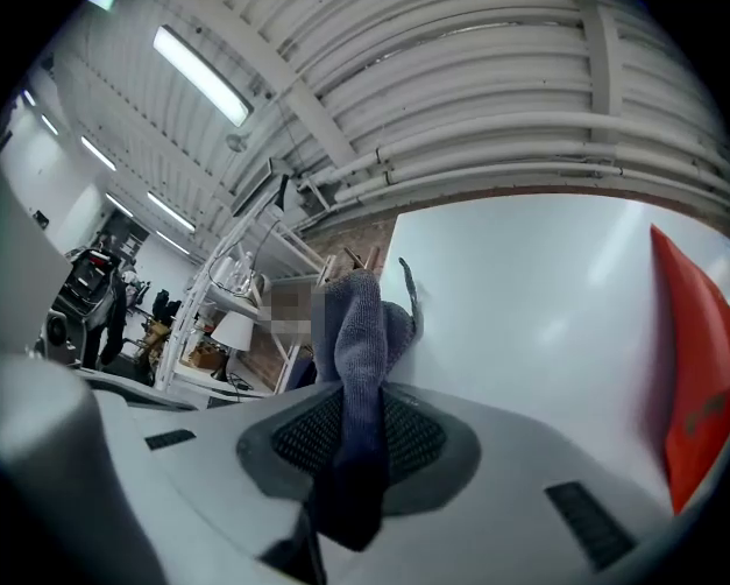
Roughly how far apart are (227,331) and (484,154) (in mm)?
1620

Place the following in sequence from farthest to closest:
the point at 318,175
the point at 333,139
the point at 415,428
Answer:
the point at 318,175, the point at 333,139, the point at 415,428

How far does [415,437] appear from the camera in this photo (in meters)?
0.065

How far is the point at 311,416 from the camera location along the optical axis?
0.225 feet

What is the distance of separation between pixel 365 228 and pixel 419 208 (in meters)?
0.447

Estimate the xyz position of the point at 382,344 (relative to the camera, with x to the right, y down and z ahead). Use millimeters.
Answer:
(10, 30, 101)

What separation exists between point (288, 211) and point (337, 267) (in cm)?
101.5

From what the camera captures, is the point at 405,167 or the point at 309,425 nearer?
the point at 309,425

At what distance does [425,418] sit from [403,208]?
4.576ft

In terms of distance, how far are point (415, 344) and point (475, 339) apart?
0.039m

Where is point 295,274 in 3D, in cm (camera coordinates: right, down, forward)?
(-55.3, -14.4, 134.0)

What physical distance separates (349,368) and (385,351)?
2.4cm

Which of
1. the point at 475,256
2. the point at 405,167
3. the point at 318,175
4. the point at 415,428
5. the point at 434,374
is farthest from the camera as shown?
the point at 318,175

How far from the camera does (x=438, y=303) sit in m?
0.119

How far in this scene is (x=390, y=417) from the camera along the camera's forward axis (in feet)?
0.278

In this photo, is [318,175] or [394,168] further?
[318,175]

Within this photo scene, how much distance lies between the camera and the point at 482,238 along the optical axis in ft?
0.404

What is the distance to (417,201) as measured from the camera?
1209 mm

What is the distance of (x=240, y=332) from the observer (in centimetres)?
75.5

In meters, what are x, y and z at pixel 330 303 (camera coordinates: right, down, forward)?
(-0.023, 0.007, 0.113)

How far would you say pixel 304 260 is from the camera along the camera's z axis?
3.526 ft

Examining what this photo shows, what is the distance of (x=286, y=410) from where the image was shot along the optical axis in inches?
2.44
